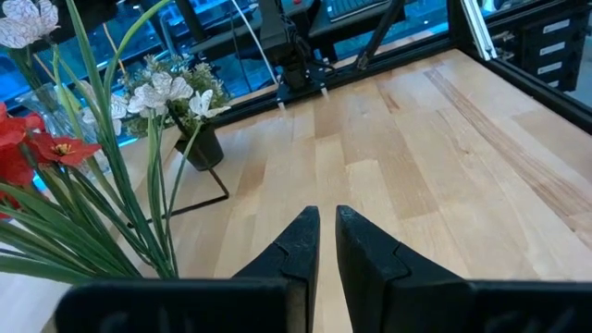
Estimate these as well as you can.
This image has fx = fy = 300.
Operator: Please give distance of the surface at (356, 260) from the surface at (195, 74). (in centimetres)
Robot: 52.6 centimetres
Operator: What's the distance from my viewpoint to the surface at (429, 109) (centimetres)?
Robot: 50.3 centimetres
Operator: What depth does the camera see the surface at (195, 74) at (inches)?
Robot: 20.8 inches
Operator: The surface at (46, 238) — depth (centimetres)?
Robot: 17.5 centimetres
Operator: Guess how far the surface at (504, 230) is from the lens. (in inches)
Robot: 11.5 inches
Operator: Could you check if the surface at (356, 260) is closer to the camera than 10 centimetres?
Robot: yes
